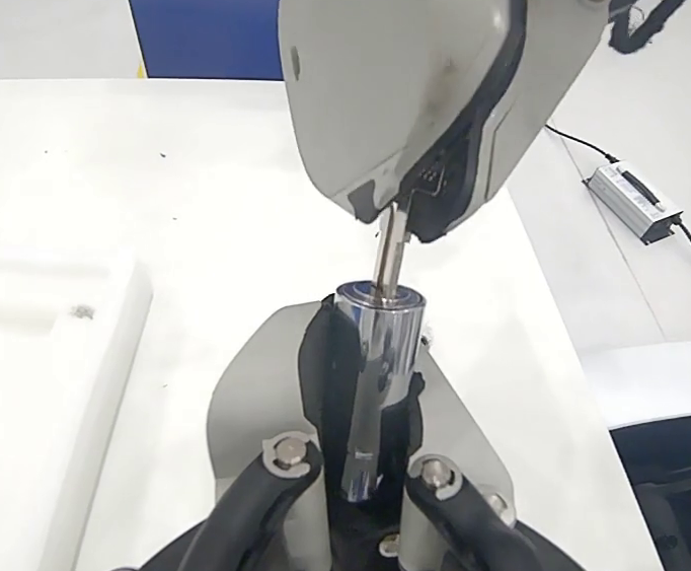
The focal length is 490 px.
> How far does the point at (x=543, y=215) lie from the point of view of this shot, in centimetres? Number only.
145.9
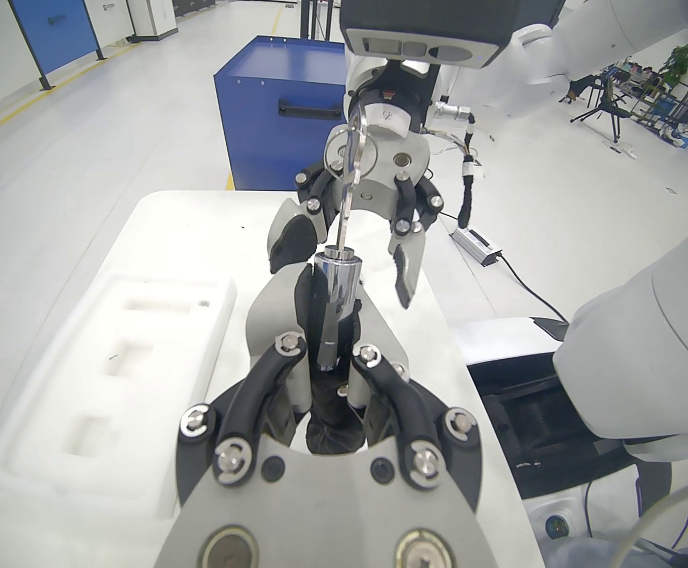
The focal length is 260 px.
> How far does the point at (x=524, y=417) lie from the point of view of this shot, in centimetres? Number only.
64.8
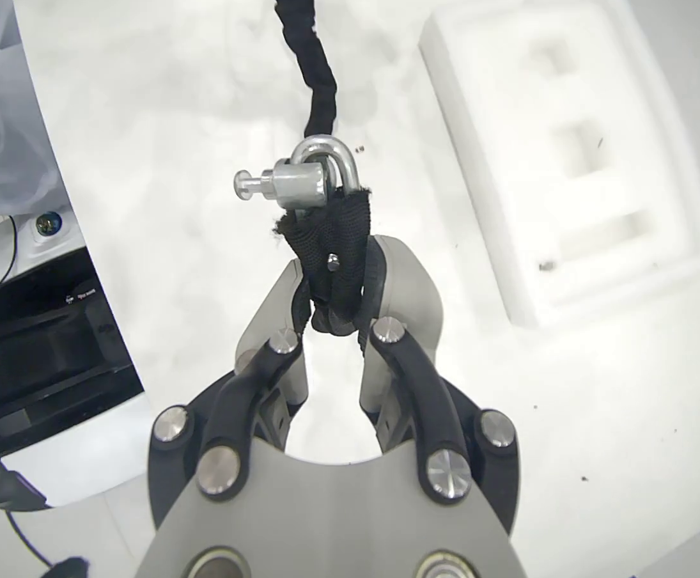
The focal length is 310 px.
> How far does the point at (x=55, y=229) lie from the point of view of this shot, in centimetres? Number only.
51.5
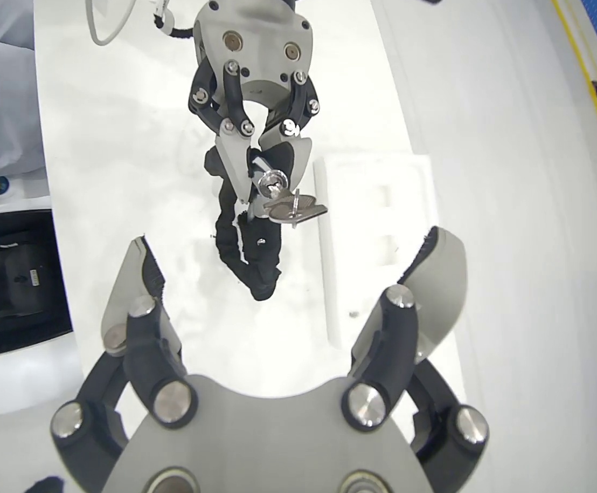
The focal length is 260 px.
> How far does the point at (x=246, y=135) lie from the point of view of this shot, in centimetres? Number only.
15.3
